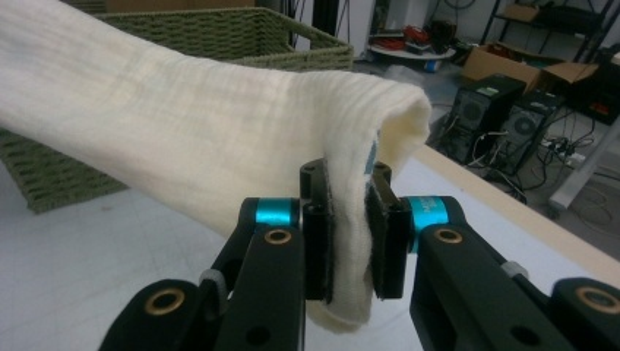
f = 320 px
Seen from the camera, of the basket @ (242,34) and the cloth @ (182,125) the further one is the basket.
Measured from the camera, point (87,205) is 12.6 inches away.
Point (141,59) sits 6.6 inches from the camera.
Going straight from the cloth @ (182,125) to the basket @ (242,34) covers 19.5 inches.
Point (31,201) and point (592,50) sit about 117.0 inches from each other.
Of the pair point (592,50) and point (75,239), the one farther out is point (592,50).
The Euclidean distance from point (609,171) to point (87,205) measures 88.8 inches.
